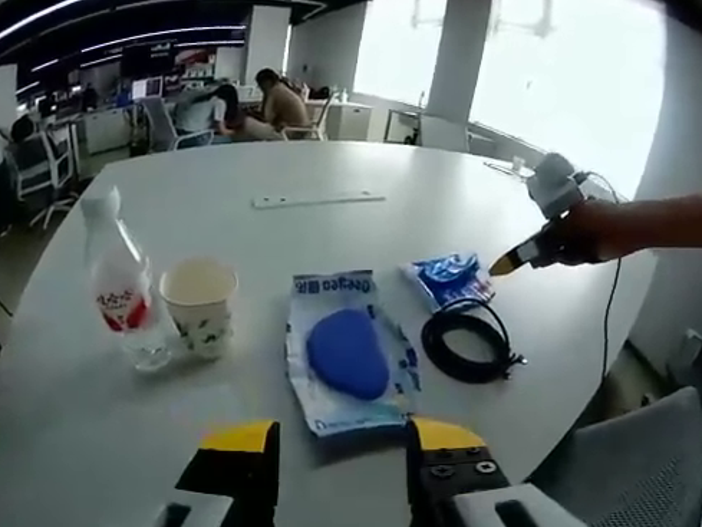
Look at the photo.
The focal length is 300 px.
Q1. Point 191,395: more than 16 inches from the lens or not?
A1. no

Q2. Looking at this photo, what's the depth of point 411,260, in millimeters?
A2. Approximately 469 millimeters.

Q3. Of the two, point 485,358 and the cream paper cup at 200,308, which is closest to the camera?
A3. I'd say the cream paper cup at 200,308.

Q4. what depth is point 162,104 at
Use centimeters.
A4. Point 162,104 sits about 163.2 centimeters away.

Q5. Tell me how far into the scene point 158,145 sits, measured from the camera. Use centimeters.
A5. 194.8 centimeters.

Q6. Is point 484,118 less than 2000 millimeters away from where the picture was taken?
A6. no

